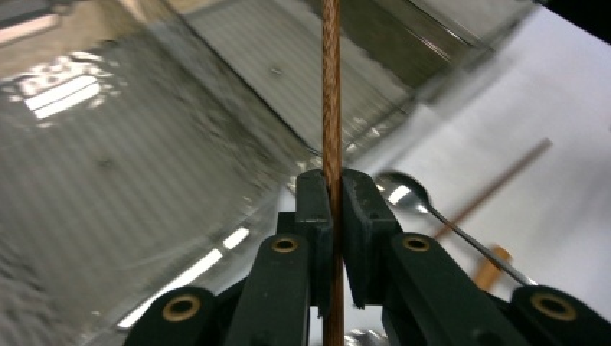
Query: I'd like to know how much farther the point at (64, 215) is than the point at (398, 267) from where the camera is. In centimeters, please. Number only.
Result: 16.0
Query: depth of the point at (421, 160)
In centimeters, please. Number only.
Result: 29.5
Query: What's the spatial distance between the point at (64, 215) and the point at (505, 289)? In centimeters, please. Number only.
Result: 33.9
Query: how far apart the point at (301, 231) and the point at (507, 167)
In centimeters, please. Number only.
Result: 30.4
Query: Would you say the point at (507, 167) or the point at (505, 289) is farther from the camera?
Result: point at (507, 167)
